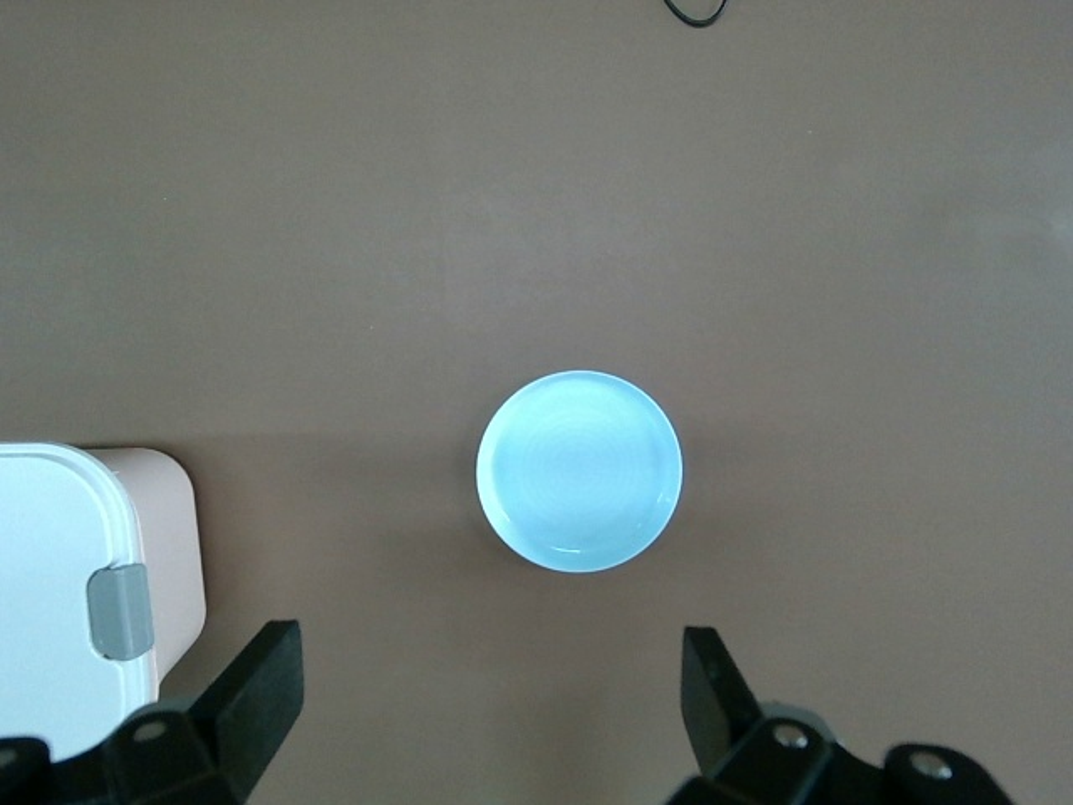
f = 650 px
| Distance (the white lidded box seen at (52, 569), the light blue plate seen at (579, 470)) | 40.2 centimetres. |
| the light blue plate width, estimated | 18.6 centimetres. |
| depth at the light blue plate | 59.5 centimetres. |
